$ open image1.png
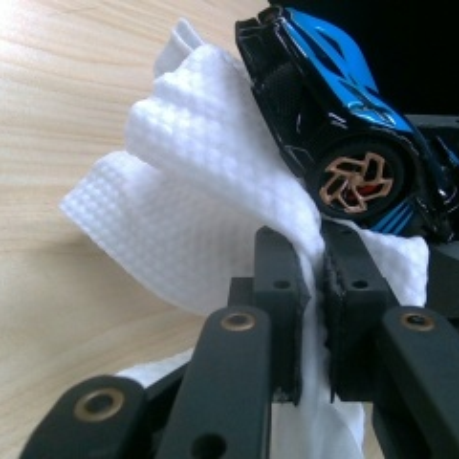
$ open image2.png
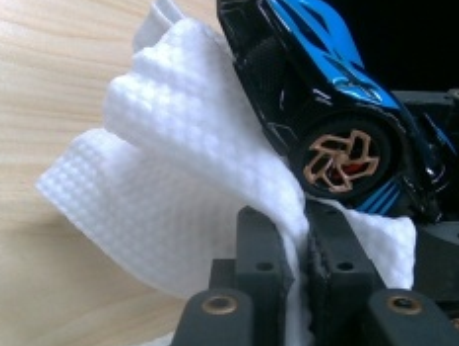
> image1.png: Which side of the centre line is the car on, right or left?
right
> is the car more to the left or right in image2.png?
right
